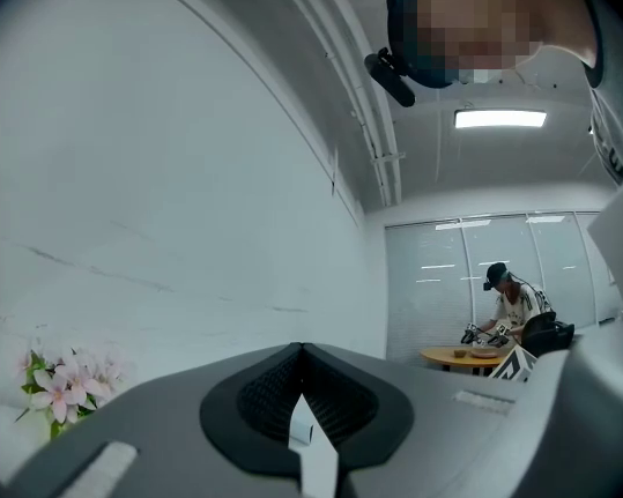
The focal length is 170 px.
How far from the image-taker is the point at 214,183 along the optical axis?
1.563 feet

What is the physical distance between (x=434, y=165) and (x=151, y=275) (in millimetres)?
3141

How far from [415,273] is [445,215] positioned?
853 millimetres

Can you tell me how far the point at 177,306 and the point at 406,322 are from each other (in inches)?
85.19

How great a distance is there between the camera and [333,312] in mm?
1167

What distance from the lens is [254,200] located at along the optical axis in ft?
2.054

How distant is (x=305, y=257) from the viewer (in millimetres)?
916

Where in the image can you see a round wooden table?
(469, 357)

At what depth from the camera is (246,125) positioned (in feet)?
1.985

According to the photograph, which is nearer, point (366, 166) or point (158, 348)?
point (158, 348)

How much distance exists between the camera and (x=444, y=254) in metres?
1.854

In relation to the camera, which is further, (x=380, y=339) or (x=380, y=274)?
(x=380, y=274)

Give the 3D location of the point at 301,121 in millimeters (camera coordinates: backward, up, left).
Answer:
(-995, 816, 55)

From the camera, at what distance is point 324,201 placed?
1201mm

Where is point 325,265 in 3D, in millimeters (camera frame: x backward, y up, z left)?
(-1121, -104, -90)

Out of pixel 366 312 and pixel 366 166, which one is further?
pixel 366 166

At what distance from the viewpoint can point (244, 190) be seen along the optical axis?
0.585 meters

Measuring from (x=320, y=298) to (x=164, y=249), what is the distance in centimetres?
85.5
